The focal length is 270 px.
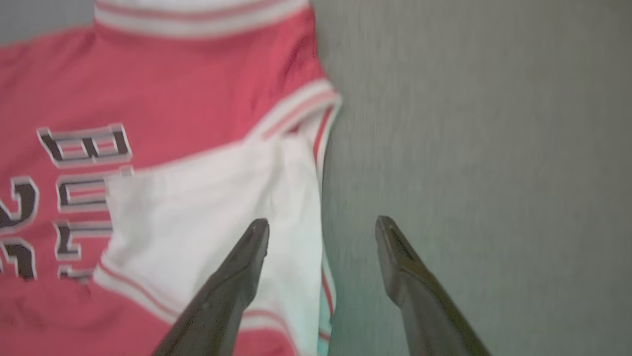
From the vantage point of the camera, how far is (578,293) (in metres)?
0.159

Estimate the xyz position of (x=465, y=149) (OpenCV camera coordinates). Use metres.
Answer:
(0.108, -0.020, 0.193)

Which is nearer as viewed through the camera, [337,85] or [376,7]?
[337,85]

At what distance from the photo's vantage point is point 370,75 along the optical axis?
21.5 cm

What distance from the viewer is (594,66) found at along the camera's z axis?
0.720 feet

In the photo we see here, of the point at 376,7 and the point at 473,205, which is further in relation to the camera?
the point at 376,7

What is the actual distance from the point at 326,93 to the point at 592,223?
20.5 centimetres

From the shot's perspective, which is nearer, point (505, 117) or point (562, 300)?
point (562, 300)

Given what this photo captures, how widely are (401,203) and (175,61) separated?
20.9 centimetres

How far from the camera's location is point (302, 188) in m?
0.181

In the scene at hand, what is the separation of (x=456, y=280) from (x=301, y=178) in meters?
0.122

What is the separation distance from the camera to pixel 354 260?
17.1 cm

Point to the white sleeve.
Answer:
[198, 214]

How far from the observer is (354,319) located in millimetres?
161

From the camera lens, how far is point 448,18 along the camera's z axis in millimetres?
234

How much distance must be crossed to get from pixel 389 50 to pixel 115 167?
0.754 ft

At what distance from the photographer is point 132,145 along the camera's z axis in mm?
204

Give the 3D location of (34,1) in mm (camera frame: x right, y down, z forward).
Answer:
(-301, -189, 282)
